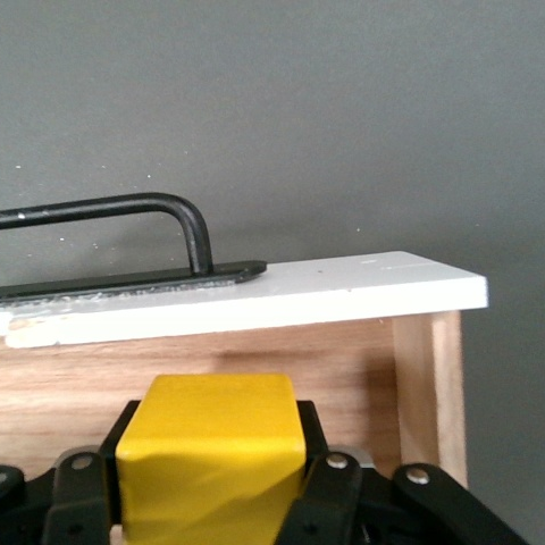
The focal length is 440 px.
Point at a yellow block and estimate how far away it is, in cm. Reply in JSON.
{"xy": [210, 449], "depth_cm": 11.2}
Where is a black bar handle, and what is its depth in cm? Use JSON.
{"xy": [137, 203], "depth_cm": 15.4}
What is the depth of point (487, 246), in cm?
29.9
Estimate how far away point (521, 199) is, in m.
0.294
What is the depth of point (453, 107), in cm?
28.6
